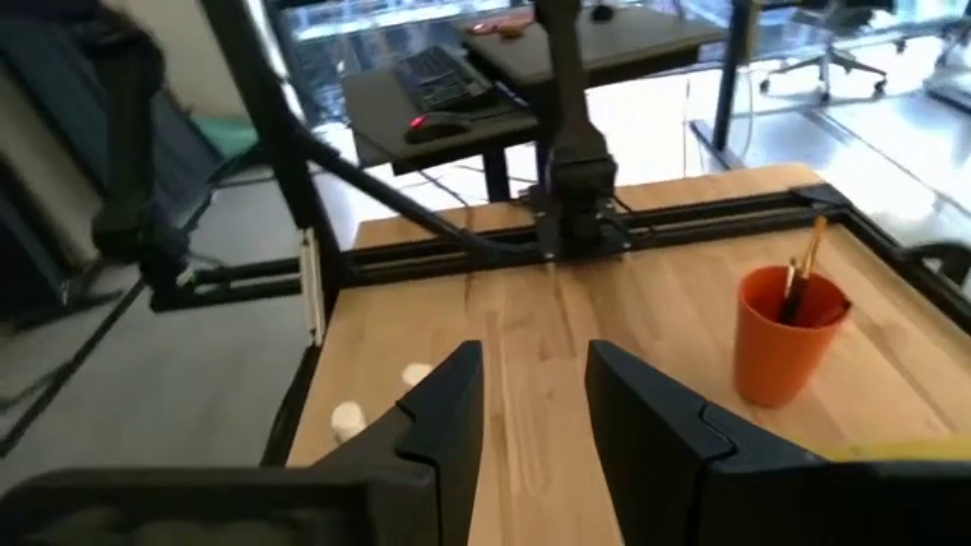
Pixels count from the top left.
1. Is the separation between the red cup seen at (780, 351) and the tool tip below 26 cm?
No
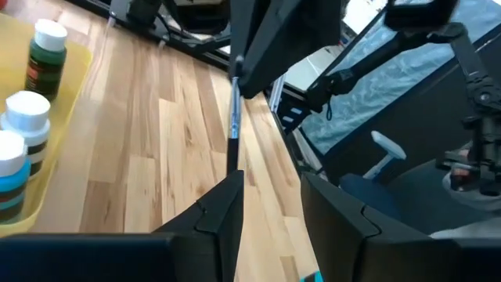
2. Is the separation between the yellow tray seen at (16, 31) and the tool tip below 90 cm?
Yes
